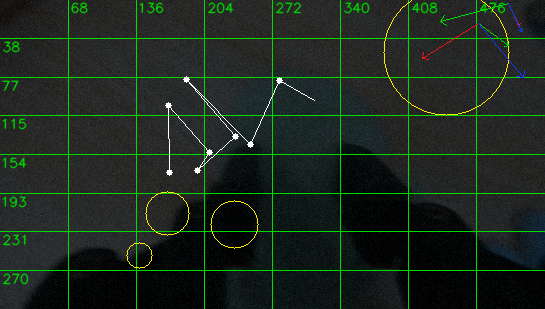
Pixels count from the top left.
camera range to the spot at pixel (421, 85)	14.8cm.
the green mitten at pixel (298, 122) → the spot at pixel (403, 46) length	8.4cm.
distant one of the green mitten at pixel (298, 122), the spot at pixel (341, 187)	The green mitten at pixel (298, 122).
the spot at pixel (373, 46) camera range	15.8cm.
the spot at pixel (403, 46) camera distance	15.8cm.
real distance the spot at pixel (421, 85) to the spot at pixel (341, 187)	8.7cm.
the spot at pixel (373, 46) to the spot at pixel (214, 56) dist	9.0cm.
